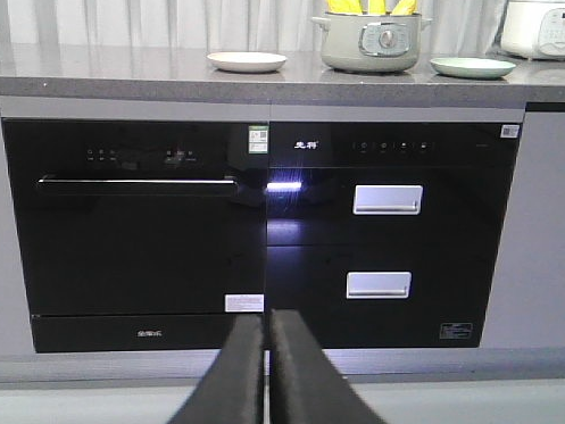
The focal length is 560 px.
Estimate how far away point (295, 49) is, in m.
1.828
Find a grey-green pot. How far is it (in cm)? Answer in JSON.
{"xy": [370, 43], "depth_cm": 129.7}
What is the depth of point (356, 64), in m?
1.331
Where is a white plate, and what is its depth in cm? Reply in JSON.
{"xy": [248, 61], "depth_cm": 130.9}
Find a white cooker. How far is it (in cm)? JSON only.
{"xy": [543, 23], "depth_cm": 163.1}
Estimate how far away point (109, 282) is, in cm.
139.1
